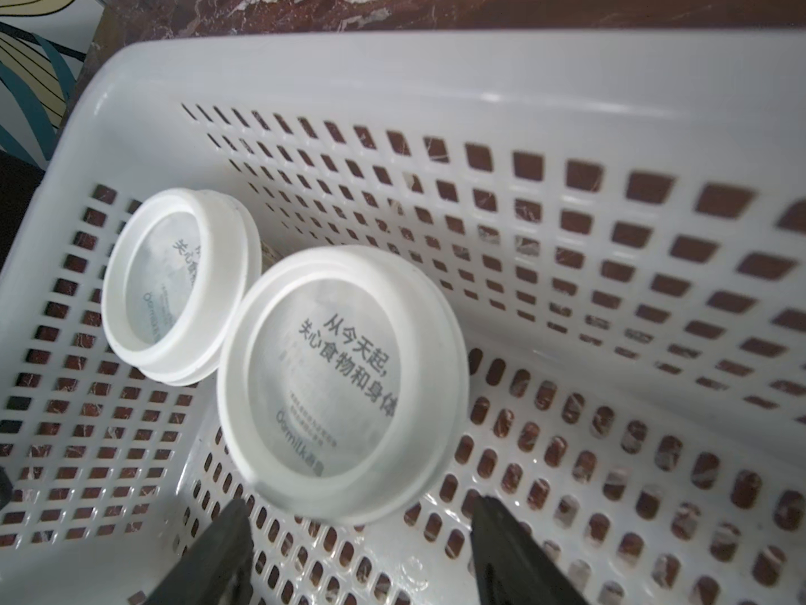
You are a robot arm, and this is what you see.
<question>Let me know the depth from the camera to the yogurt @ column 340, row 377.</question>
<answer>Approximately 4.0 in.</answer>
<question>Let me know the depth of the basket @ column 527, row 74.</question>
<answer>Approximately 2.7 in.</answer>
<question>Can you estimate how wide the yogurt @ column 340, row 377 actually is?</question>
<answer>About 2.8 in.</answer>
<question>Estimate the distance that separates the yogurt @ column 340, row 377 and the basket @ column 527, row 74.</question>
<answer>Looks like 3.0 in.</answer>
